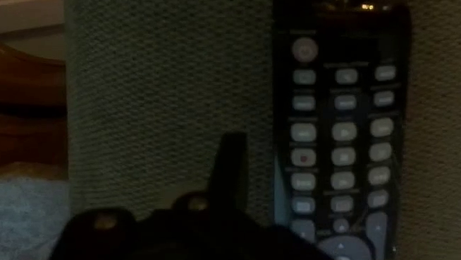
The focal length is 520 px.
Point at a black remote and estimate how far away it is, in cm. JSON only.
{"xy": [340, 20], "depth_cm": 17.9}
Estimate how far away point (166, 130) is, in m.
0.220
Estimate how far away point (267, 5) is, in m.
0.198
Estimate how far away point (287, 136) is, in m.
0.193
